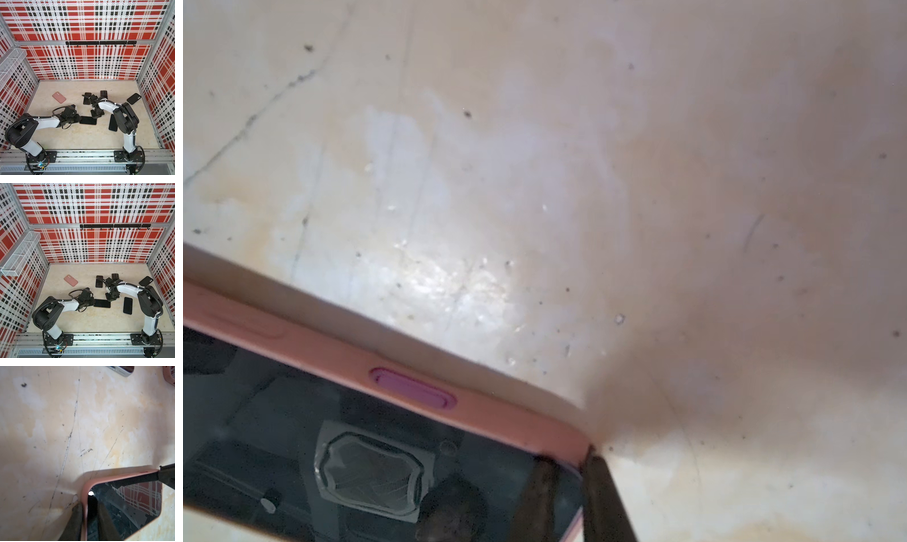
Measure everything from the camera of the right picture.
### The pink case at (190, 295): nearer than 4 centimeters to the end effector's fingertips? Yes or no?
No.

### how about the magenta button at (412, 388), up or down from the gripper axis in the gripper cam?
up

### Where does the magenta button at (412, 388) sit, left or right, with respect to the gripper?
left

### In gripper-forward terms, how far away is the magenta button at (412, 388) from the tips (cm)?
1.0

